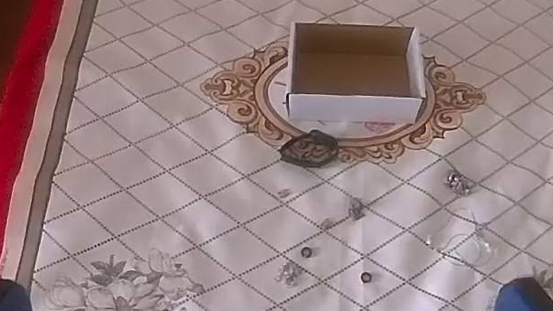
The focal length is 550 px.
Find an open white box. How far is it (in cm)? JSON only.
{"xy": [354, 70], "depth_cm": 79.7}
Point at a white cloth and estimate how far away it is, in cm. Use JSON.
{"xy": [168, 66], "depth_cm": 80.3}
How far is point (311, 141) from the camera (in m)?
0.751
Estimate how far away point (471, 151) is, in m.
0.731
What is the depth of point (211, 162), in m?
0.740
